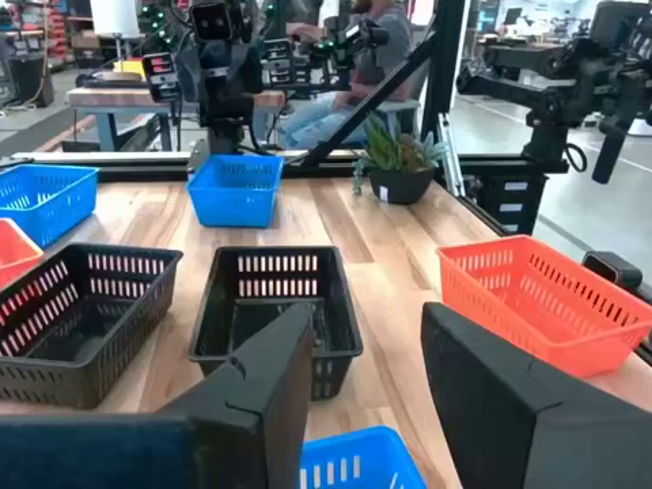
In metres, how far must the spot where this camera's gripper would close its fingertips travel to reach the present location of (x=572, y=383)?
0.05

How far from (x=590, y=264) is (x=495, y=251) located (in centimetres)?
9.0

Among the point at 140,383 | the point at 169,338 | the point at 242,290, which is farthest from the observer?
the point at 242,290

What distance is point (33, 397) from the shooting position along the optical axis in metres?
0.29

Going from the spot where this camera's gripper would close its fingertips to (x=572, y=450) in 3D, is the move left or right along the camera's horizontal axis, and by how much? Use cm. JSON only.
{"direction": "right", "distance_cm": 1.8}

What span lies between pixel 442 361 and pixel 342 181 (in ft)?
2.26

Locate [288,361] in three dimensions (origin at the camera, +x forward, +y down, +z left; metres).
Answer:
(0.072, 0.019, 0.006)

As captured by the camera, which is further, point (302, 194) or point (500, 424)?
point (302, 194)

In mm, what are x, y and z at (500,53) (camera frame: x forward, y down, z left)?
(893, -391, -358)

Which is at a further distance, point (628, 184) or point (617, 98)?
point (628, 184)

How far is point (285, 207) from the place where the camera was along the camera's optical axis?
0.65m

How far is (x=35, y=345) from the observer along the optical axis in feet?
1.17

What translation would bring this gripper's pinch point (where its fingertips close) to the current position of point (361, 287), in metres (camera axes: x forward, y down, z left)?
(0.350, 0.025, -0.026)

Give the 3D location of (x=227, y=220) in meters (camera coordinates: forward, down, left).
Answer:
(0.573, -0.031, 0.127)

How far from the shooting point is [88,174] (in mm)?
595

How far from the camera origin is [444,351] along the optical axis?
0.296 ft

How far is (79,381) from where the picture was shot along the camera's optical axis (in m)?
0.28

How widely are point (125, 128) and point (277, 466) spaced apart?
2298 mm

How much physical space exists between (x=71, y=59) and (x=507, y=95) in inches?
187.07

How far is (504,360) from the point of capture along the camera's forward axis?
2.91 inches

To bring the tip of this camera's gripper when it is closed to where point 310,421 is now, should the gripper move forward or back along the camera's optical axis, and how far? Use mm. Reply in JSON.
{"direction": "forward", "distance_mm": 192}

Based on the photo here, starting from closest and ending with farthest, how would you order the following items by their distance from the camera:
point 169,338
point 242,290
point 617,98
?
1. point 169,338
2. point 242,290
3. point 617,98

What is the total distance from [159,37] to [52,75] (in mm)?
4738

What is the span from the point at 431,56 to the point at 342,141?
0.21 meters

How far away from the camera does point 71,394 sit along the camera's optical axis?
28.7 cm

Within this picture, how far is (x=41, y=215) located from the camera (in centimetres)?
50.5

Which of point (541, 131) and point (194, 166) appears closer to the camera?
point (194, 166)
